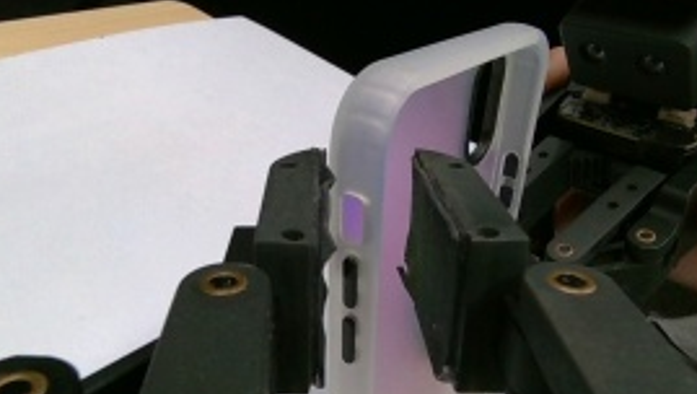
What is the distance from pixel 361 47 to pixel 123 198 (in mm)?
984

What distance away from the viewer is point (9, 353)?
246 mm

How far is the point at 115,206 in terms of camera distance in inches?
13.34

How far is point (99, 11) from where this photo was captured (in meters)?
0.581

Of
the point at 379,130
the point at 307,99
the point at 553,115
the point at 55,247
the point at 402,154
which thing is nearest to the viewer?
the point at 379,130

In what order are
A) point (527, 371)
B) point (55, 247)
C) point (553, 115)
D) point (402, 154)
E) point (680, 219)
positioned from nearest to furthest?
1. point (527, 371)
2. point (402, 154)
3. point (680, 219)
4. point (553, 115)
5. point (55, 247)

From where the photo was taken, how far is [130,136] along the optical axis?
0.399 m

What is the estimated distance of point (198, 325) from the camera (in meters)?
0.066

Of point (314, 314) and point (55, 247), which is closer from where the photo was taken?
point (314, 314)

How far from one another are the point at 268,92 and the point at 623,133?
376 millimetres

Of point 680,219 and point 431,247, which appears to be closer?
point 431,247

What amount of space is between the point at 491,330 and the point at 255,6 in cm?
138.9

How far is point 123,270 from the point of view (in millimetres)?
302

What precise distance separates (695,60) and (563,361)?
136 millimetres

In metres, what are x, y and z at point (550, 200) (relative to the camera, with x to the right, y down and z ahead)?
(0.073, 0.001, 0.205)

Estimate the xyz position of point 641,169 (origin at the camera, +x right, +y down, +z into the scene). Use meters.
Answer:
(0.093, -0.009, 0.182)

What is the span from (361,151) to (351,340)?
44 mm

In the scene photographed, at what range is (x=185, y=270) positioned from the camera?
0.316 m

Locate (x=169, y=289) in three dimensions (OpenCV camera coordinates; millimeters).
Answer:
(-98, 50, 303)

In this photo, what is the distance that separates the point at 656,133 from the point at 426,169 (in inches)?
4.65

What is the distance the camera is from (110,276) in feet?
0.977

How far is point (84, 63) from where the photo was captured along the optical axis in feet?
1.494

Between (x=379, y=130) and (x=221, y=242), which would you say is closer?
(x=379, y=130)
